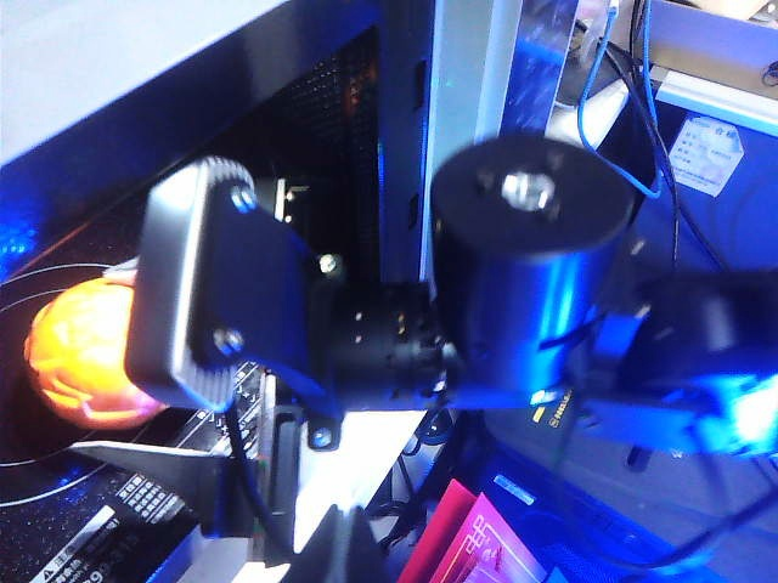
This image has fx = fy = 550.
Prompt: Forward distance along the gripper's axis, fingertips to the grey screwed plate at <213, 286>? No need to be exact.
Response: 7cm.

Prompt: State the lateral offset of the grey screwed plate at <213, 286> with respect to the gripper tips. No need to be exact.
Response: 4cm left.

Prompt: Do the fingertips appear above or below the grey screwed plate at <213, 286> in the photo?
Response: Below.

